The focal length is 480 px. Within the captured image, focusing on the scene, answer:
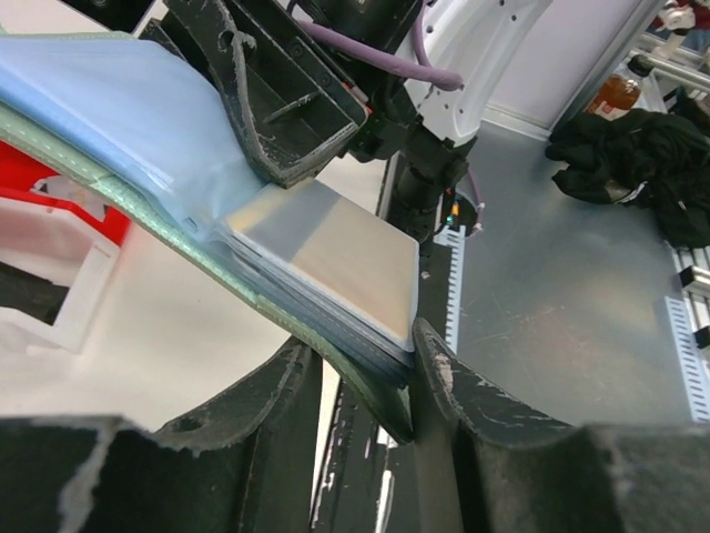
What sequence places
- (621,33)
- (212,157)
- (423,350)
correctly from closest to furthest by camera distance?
(423,350), (212,157), (621,33)

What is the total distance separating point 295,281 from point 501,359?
52.5 cm

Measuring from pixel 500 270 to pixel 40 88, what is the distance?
24.68 inches

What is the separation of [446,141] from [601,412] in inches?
15.08

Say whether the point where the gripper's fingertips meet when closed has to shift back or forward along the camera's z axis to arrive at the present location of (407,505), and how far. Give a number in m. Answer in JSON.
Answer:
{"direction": "forward", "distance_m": 0.316}

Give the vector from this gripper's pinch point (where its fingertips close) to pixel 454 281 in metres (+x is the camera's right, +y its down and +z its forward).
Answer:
(0.130, 0.001, 0.488)

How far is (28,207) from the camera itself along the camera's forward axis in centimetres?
46.2

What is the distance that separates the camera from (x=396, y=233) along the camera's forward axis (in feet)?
0.601

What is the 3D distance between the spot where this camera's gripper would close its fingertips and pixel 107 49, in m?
0.117

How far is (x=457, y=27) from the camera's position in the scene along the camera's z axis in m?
0.364

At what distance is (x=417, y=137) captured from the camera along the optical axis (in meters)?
0.572

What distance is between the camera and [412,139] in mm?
579

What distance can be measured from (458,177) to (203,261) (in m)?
0.540

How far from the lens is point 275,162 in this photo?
16.0cm

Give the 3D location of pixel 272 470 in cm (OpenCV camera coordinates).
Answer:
(-1.1, 2.7, 6.4)

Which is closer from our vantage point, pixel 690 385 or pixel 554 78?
pixel 690 385

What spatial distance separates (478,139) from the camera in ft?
2.714

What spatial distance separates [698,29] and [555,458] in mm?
1558

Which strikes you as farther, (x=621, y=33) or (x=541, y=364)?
(x=621, y=33)

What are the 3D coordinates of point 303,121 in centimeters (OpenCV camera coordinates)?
(-2.3, -6.5, 21.7)

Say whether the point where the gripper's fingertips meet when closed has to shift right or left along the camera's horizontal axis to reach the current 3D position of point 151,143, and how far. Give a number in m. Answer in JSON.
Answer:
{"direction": "left", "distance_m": 0.054}

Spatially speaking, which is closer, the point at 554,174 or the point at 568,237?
the point at 568,237

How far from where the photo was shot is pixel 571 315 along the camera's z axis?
0.657 m

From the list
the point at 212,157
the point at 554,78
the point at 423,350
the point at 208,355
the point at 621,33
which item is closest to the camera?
the point at 423,350

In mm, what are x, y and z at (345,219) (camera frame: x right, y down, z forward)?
(-3, -16, 167)

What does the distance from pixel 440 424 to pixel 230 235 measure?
0.227ft

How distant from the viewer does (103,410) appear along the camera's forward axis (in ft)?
1.478
